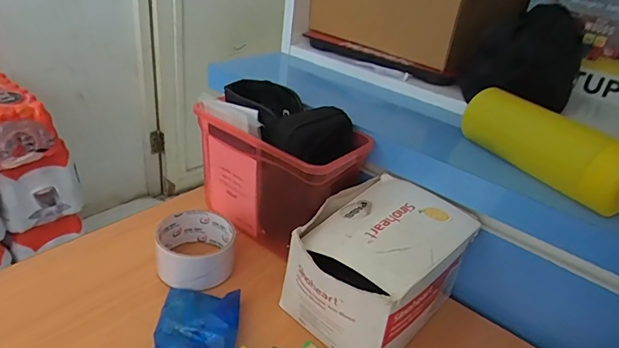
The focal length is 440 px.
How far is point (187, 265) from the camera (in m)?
0.446
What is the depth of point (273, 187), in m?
0.468
